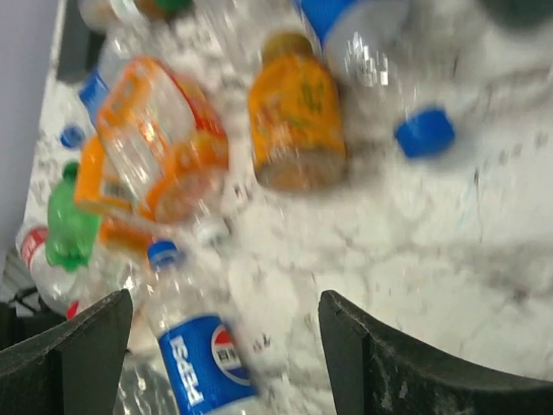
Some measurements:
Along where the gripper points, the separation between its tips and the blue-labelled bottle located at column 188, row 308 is 13.0 cm.
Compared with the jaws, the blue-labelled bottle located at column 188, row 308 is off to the left.
